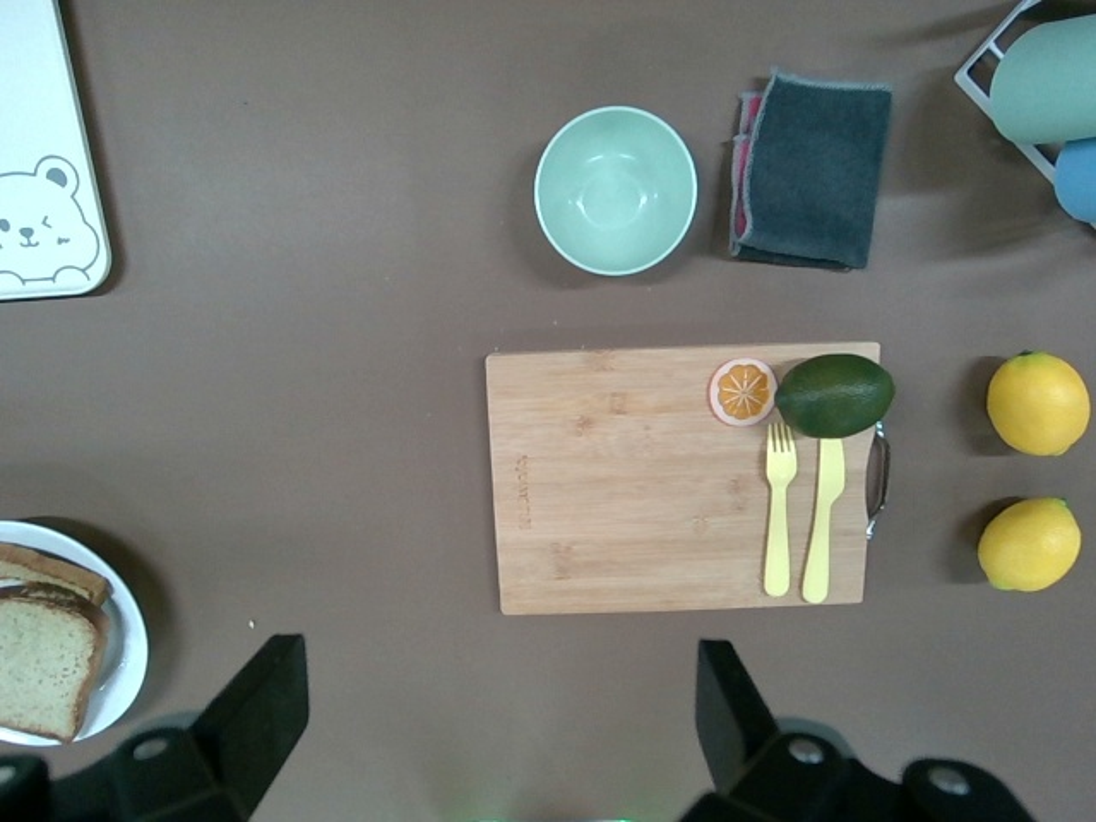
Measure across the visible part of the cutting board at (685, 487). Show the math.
True size ≈ 23.7 cm
Edges: (682, 348), (689, 610)
Apparent size = √((689 − 682)² + (610 − 348)²) = 262 px
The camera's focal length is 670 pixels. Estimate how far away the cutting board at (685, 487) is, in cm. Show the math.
Depth = focal length × true size / apparent size = 670 × 23.7 / 262 = 60.6 cm
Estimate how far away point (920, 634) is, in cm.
61.4
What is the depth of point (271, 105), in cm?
52.9
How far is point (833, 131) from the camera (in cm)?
50.9
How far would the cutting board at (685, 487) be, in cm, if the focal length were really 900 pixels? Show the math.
Depth = focal length × true size / apparent size = 900 × 23.7 / 262 = 81.4 cm
